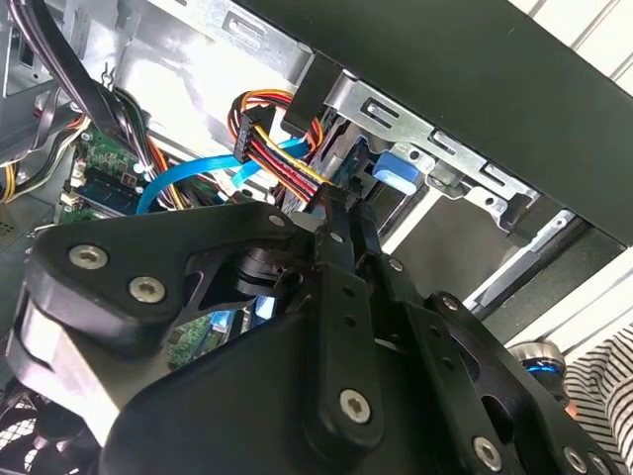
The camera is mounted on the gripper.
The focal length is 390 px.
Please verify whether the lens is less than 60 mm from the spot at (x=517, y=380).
no

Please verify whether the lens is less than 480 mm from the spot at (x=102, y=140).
yes

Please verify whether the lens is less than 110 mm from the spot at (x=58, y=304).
yes

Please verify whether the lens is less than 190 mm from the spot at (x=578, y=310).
no

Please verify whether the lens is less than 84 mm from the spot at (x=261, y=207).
no

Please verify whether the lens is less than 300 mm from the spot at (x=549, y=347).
no

